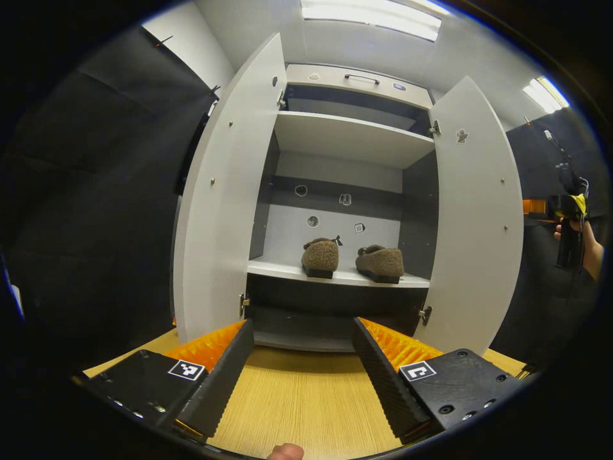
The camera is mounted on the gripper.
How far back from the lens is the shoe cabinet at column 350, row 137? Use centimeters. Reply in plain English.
That's 56.1 centimetres.
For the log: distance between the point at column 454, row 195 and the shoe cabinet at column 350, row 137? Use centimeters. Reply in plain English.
Roughly 35.8 centimetres in a straight line.
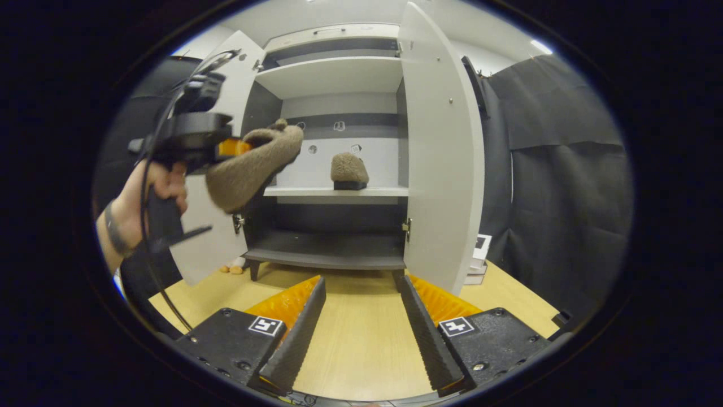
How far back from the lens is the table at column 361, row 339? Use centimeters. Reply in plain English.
That's 28.0 centimetres.
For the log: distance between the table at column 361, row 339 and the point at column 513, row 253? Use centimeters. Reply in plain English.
Roughly 110.2 centimetres in a straight line.
